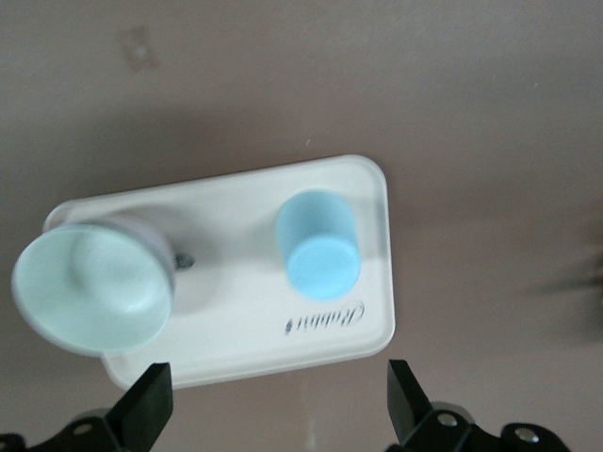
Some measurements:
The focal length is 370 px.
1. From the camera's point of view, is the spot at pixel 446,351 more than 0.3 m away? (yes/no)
Yes
